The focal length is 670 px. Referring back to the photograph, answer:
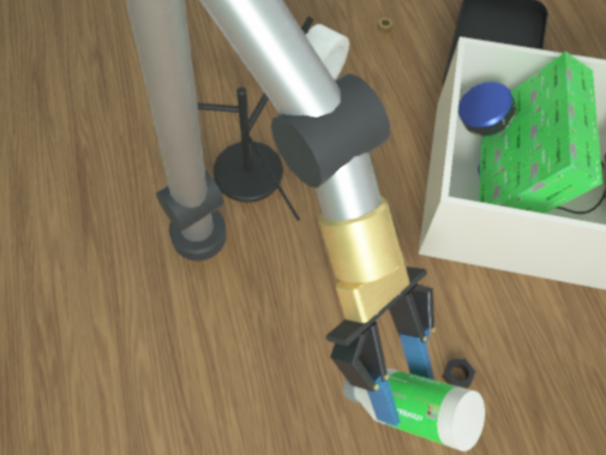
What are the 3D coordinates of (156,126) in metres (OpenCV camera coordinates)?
(-0.166, -0.114, 0.757)

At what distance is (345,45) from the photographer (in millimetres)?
1075

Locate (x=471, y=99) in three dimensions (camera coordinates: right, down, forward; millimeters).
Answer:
(265, -203, 1068)

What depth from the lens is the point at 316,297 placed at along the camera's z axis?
103.0cm

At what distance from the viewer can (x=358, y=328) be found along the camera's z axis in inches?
22.82

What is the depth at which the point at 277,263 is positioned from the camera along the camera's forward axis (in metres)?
1.054

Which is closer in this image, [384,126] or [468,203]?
[384,126]

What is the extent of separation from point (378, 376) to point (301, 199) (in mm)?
537

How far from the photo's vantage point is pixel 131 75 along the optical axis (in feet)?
3.990

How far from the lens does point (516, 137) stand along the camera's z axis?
3.369 feet

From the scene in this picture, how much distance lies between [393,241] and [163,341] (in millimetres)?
526

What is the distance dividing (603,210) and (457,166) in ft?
0.792

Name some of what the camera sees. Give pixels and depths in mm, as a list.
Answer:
- bottle [431,408]: 605 mm
- box [545,142]: 960 mm
- can [487,108]: 1045 mm

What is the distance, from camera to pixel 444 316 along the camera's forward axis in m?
1.022

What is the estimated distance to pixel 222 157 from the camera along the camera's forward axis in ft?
3.685

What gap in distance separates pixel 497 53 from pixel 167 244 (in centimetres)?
59.8
